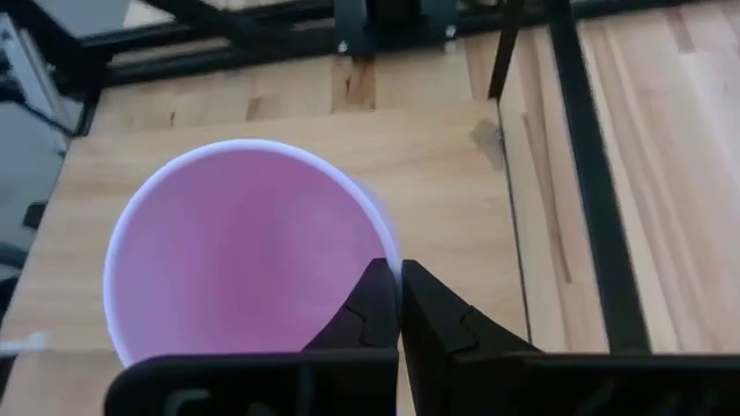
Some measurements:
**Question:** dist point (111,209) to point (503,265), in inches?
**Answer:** around 13.0 in

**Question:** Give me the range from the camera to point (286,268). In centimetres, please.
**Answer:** around 15.2 cm

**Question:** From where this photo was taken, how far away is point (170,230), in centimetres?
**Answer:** around 11.9 cm

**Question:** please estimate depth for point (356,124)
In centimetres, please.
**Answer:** around 32.0 cm

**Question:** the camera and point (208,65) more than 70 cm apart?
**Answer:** no

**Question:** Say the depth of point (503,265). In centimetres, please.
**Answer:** around 25.0 cm

